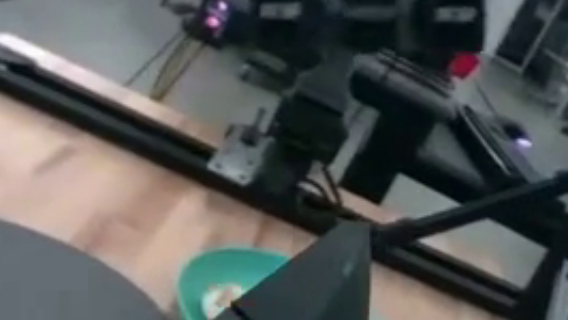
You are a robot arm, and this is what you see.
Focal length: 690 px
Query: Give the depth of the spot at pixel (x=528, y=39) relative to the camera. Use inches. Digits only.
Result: 164.1
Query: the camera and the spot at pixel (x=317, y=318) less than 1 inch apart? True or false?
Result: False.
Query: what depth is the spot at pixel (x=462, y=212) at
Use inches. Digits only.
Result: 33.3
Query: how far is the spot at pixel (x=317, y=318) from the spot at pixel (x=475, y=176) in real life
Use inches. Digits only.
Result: 45.0
